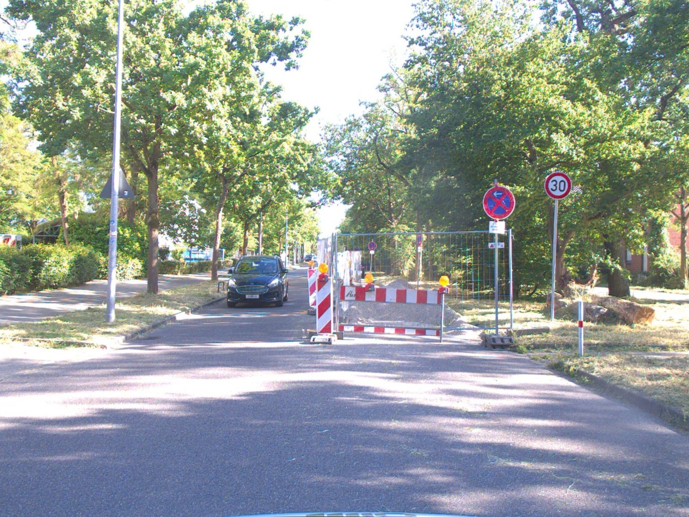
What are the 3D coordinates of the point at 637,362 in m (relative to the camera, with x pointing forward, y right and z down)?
(9.92, 4.12, 1.39)

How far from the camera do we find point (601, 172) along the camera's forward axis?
23028 mm

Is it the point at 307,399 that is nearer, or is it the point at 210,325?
the point at 307,399

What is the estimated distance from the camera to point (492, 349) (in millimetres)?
12653

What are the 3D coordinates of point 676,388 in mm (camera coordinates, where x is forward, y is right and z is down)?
(7945, 3735, 1396)

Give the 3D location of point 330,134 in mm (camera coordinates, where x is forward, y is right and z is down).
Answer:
(55407, -1097, -9445)

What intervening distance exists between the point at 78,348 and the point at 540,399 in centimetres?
828

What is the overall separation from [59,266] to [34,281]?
4.63ft

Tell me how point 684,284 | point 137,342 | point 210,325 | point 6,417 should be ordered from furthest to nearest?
point 684,284 → point 210,325 → point 137,342 → point 6,417

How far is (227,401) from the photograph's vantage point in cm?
746

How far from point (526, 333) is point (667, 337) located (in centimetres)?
256

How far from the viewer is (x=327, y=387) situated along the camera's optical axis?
8446 mm

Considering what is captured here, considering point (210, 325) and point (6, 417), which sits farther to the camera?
point (210, 325)

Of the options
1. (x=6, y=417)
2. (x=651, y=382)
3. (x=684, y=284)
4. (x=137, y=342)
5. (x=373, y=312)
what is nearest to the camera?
(x=6, y=417)

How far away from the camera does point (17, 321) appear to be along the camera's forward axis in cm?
1545

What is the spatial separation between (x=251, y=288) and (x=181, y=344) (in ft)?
32.5

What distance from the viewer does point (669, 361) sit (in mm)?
9928

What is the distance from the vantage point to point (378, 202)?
192 ft

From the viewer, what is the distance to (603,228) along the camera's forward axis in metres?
22.6

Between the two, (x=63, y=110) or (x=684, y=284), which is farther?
(x=684, y=284)

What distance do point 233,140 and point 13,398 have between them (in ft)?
49.5

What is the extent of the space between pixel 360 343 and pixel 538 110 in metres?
11.9

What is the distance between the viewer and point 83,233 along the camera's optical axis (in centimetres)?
3530
